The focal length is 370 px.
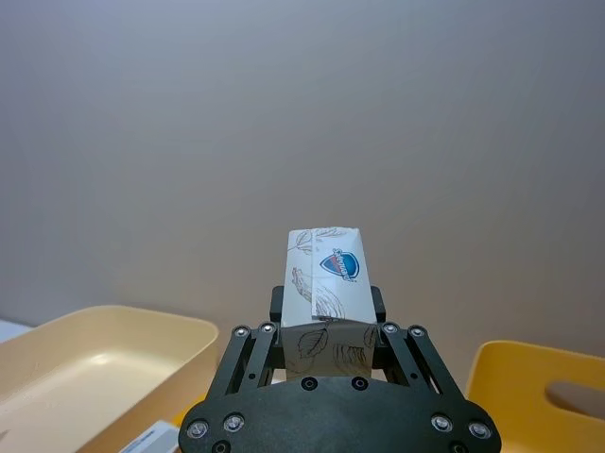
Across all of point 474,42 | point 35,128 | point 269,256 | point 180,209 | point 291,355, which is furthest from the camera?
point 35,128

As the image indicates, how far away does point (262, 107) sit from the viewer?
43.2cm

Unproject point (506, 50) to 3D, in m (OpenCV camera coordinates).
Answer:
(0.184, -0.161, 0.335)

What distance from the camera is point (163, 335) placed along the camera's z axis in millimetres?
532

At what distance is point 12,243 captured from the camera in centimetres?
66.4

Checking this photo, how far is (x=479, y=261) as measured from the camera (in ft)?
1.23

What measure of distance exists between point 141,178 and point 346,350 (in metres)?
0.46

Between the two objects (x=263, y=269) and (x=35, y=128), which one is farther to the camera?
(x=35, y=128)

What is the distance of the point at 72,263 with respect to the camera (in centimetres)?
61.3

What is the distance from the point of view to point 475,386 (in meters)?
0.35

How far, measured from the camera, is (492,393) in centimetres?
37.1

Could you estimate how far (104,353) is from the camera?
0.56m

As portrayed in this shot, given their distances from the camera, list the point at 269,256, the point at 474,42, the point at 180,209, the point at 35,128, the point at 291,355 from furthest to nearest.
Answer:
the point at 35,128 > the point at 180,209 > the point at 269,256 > the point at 474,42 > the point at 291,355

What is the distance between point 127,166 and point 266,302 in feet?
0.91

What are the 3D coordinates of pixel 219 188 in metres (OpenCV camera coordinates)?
(-0.107, -0.049, 0.472)

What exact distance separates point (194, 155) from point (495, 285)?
0.38 metres

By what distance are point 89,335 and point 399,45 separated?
570 mm

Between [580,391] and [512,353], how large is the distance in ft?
0.24

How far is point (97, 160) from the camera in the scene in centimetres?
54.3

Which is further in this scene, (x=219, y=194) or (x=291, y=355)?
(x=219, y=194)

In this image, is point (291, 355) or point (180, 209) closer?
point (291, 355)

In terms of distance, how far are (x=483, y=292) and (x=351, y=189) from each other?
0.17 m

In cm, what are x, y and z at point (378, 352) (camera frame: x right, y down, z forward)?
(2.9, 5.0, 14.6)
